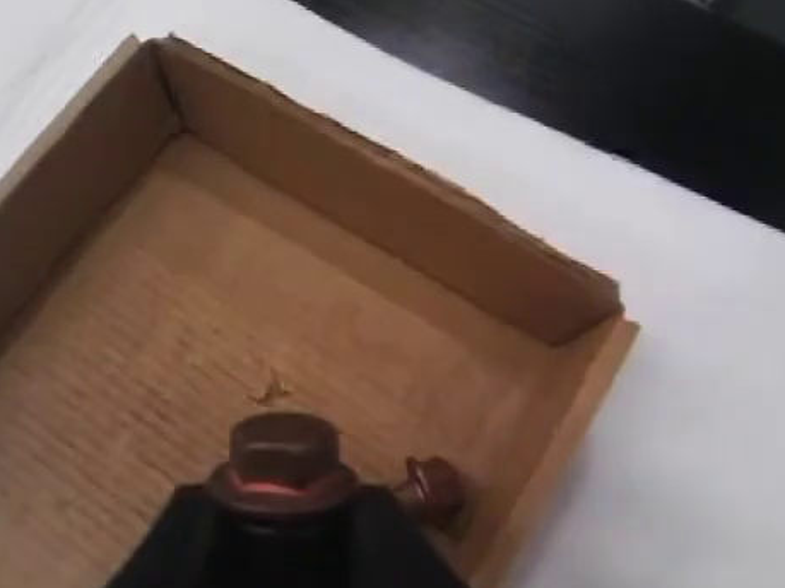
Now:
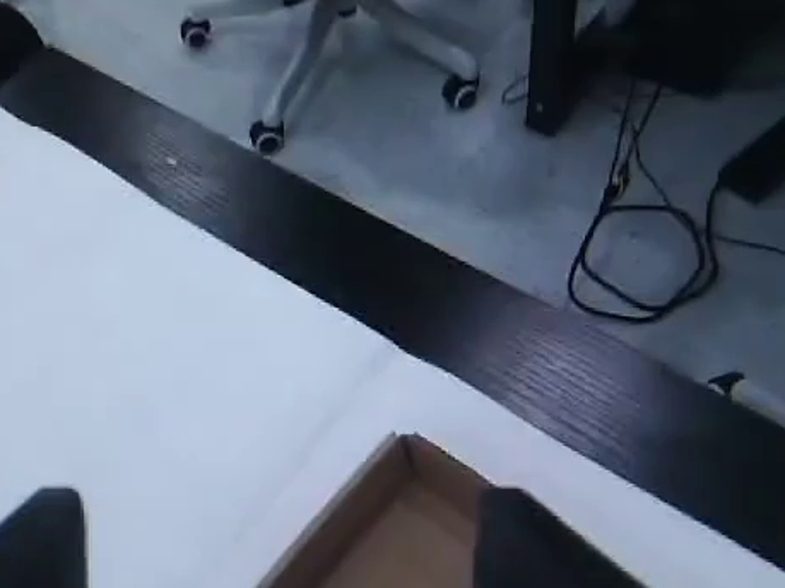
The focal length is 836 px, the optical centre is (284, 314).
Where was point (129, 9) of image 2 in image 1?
out of view
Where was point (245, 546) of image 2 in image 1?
out of view
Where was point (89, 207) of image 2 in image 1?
out of view
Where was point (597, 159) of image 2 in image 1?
out of view
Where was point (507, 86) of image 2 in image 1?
out of view
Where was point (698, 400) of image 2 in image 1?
out of view
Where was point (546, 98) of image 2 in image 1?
out of view
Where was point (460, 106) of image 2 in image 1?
out of view
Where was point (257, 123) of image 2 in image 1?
out of view
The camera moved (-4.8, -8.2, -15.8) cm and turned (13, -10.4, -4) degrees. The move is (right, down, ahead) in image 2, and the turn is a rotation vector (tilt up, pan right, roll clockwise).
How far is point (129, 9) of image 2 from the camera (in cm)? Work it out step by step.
Same point in image 1: out of view, so can't triangulate
Estimated depth ≈ 193.3 cm
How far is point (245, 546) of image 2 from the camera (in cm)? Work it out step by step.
Same point in image 1: out of view, so can't triangulate
Estimated depth ≈ 43.6 cm
